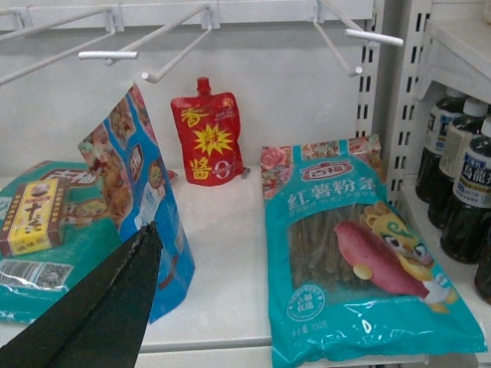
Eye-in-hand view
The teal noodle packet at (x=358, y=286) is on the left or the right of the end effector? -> Right.
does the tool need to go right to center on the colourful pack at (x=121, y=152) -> Nope.
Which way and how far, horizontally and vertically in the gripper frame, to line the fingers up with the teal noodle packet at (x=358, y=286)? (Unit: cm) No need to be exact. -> Right: 7 cm, then down: 26 cm.
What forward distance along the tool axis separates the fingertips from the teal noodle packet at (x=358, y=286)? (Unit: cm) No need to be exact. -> 21 cm.
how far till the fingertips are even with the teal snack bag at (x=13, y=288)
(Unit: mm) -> 204 mm.
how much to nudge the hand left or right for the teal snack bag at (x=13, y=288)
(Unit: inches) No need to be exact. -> Left: 11 in.
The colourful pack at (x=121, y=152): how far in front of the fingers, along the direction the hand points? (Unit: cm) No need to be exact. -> 24 cm.
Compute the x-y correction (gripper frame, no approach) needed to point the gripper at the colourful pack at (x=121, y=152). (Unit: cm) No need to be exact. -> Left: 16 cm, then down: 11 cm.
